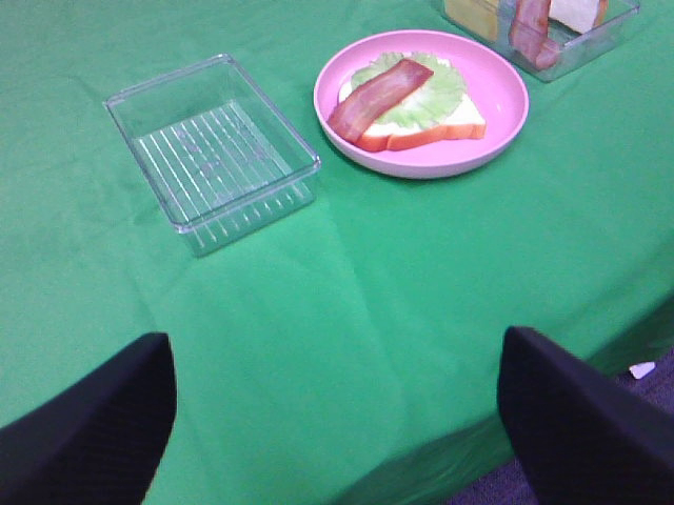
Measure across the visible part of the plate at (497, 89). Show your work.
Real size ≈ 20.8 cm
Opposite edges: (314, 104), (528, 104)
Size in pixels = 528 - 314 = 214 px
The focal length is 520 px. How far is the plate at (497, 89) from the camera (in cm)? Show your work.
Depth = focal length · real size / size in pixels = 520 · 20.8 / 214 = 50.5 cm
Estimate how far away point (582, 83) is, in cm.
56.7
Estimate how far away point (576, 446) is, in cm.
8.9
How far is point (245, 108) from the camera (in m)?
0.55
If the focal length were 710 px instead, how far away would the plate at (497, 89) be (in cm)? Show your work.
Depth = focal length · real size / size in pixels = 710 · 20.8 / 214 = 69.0 cm
